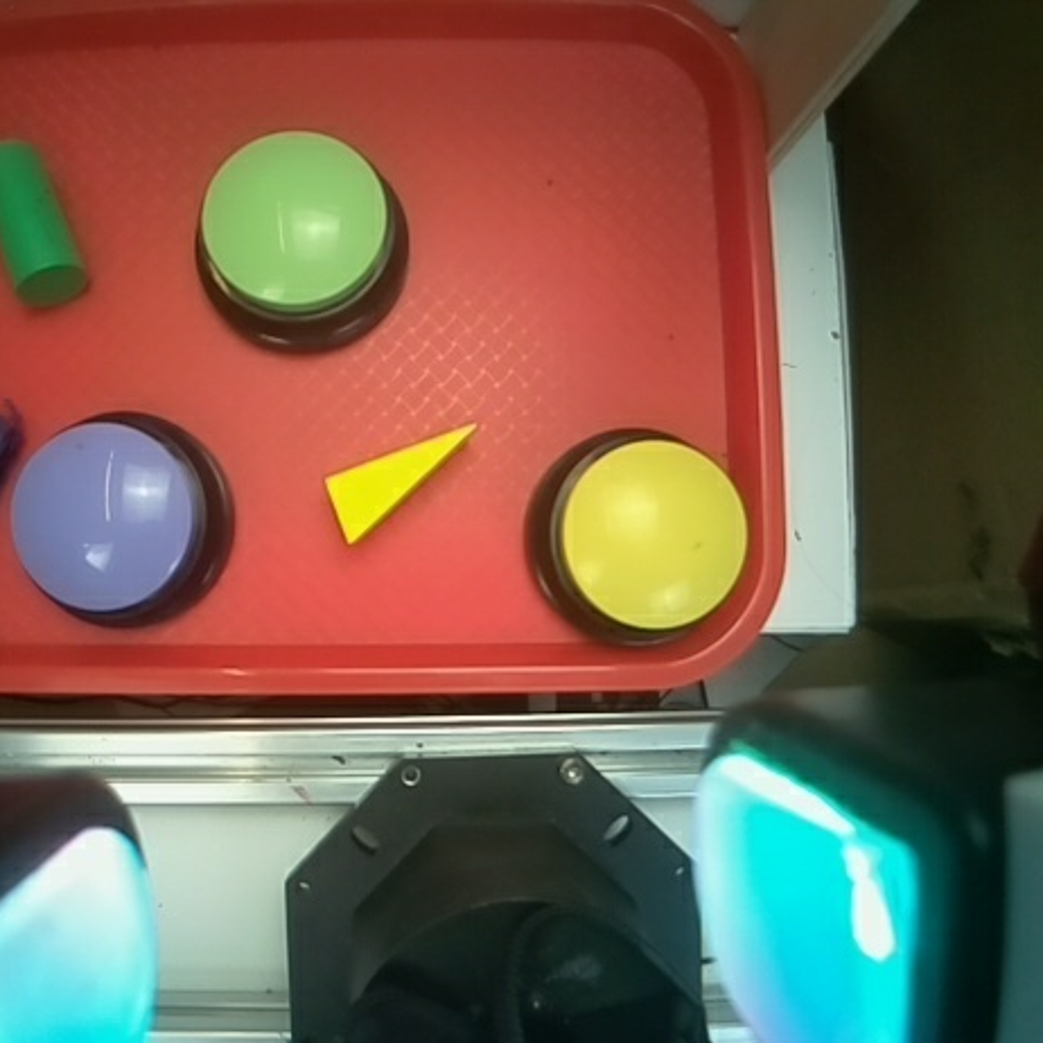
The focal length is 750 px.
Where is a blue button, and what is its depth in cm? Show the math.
Pixel: (116, 515)
Endpoints: (28, 466), (192, 575)
Apparent size = sqrt((192 - 28)^2 + (575 - 466)^2) = 197 px
Actual size: about 7.0 cm
Depth = focal length * actual size / apparent size = 750 * 7.0 / 197 = 26.6 cm
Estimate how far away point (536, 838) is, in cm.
24.6
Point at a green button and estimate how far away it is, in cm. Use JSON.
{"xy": [299, 235], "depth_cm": 26.3}
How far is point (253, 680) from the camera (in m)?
0.279
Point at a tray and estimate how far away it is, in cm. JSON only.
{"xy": [644, 226], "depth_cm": 30.5}
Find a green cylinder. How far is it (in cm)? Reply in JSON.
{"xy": [28, 222], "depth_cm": 27.2}
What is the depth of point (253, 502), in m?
0.290
